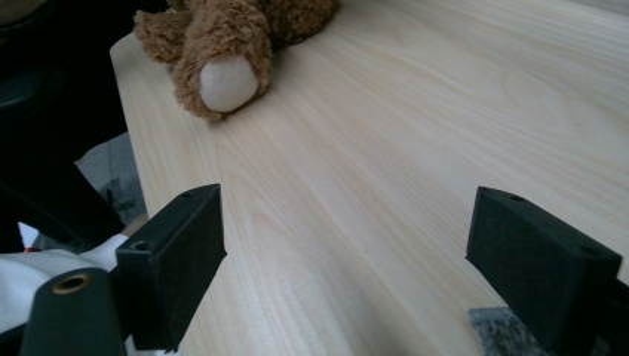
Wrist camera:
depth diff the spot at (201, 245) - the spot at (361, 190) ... -4 inches.
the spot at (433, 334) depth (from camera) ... 5 inches.
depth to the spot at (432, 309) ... 6 inches.
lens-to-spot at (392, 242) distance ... 7 inches.
